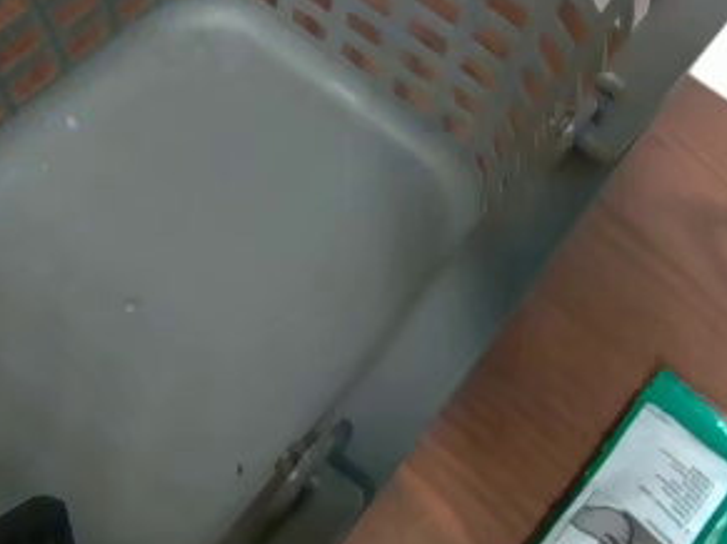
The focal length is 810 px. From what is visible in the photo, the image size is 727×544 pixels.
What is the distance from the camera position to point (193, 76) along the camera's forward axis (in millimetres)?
495

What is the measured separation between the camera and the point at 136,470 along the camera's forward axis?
0.408m

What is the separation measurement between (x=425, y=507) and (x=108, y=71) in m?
0.307

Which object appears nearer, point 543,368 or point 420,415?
point 420,415

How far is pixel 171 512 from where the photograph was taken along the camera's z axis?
0.403 metres

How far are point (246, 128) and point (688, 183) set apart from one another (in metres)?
0.282

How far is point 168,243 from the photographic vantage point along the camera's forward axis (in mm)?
453

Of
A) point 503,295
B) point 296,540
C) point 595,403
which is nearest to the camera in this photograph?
point 296,540

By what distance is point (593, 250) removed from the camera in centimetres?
48.5

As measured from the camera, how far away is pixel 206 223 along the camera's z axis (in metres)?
0.460

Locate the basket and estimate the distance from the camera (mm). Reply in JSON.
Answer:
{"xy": [191, 188], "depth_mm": 467}

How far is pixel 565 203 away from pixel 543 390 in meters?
0.266

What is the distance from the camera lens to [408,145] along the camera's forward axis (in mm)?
488

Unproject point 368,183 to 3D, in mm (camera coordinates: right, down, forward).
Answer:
(4, -52, 478)

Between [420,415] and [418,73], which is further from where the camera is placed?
[418,73]

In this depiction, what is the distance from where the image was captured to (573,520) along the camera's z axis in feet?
1.335

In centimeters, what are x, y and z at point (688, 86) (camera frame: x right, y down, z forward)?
(22.5, -12.9, 54.4)

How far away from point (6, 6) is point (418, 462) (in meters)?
0.304
